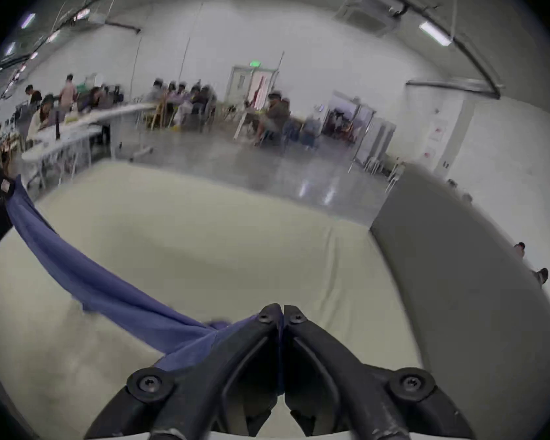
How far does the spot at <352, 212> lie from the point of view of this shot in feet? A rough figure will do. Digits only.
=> 7
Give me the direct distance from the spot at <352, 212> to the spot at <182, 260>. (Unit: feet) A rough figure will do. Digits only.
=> 7
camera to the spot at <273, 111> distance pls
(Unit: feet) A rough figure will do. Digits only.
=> 11
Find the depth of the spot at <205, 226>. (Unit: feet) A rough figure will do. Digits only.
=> 2
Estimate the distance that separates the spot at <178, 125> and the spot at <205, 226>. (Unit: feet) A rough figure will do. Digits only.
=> 13
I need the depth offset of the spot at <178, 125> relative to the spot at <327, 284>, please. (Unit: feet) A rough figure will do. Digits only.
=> 9
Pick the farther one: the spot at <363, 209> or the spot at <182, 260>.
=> spot at <363, 209>
